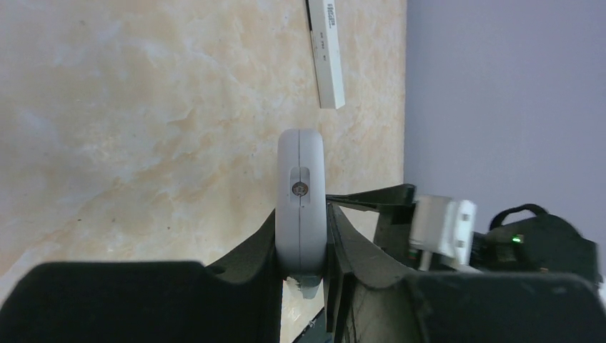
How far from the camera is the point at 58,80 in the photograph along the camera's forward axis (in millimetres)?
175

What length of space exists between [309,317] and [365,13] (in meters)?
0.50

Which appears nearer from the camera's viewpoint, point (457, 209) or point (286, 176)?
point (286, 176)

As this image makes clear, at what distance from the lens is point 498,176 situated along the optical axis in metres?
0.75

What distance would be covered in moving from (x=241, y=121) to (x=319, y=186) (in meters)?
0.21

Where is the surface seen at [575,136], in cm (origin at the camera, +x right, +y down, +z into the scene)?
(57.5, -7.6, 65.5)

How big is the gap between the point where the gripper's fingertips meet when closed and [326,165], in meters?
0.31

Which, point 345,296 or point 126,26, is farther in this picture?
point 126,26

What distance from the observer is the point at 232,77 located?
28.5 cm

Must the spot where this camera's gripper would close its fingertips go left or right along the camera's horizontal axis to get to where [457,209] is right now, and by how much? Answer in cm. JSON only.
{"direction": "right", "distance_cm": 10.6}

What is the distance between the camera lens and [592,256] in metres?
0.24

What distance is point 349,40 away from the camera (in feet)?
1.59

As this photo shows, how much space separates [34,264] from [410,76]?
0.82 m

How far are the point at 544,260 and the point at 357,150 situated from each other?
0.34 m

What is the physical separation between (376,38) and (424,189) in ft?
1.49

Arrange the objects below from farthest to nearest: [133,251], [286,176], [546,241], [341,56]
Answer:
[341,56]
[546,241]
[133,251]
[286,176]

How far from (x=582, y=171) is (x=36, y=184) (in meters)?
0.89

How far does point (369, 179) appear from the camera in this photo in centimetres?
60.9

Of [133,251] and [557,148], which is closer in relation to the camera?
[133,251]

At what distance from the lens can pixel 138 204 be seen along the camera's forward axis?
0.724 ft

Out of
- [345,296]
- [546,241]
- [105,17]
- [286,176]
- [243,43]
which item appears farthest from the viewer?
[243,43]

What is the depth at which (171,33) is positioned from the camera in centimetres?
23.1

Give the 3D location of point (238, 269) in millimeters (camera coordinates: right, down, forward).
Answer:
(-17, 24, 76)

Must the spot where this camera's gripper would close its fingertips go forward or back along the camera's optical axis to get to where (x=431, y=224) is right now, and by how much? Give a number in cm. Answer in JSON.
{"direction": "forward", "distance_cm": 7.8}

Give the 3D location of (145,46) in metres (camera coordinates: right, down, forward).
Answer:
(-0.114, -0.088, 0.215)

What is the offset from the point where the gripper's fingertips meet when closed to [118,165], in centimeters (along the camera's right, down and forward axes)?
(-12.8, -2.3, 5.7)

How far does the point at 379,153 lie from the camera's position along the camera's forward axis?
2.103ft
